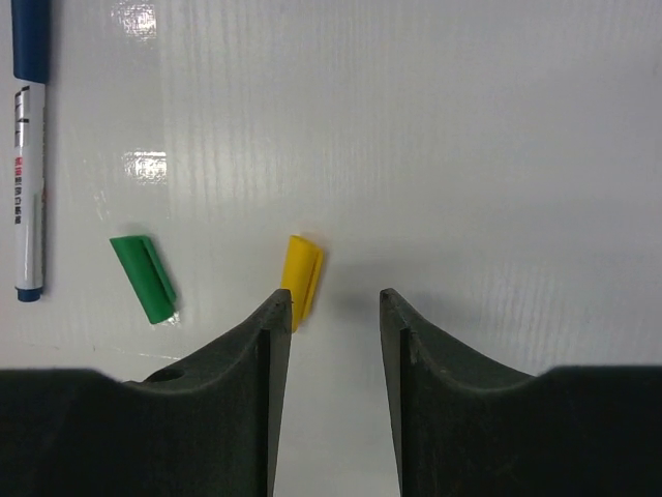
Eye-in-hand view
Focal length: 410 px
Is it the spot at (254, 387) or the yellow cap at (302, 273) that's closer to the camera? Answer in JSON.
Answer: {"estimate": "spot at (254, 387)"}
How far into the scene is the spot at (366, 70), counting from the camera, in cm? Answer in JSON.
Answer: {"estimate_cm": 15.0}
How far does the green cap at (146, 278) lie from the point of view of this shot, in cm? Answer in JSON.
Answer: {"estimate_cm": 17.5}
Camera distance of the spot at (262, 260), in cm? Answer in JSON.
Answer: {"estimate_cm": 17.4}
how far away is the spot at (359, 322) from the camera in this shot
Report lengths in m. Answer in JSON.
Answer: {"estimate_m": 0.173}
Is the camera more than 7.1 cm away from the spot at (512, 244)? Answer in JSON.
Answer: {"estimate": true}
